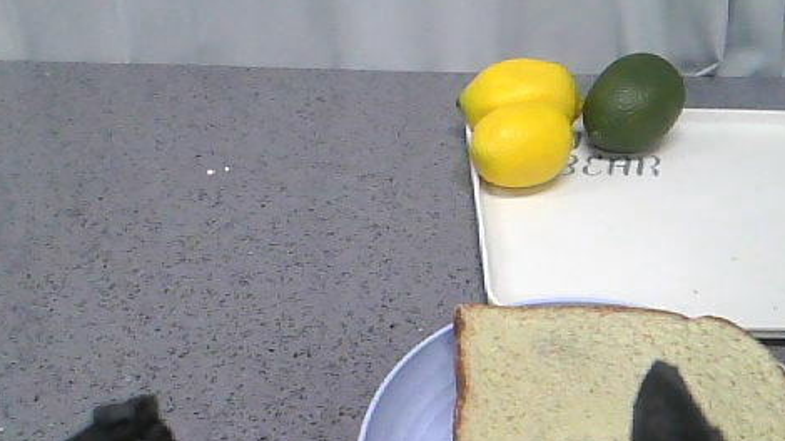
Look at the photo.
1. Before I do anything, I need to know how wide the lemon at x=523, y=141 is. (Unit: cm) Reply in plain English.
Close to 6.9 cm.
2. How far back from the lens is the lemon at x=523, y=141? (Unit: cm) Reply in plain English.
54.3 cm, roughly.
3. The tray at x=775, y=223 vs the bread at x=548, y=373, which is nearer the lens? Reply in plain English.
That's the bread.
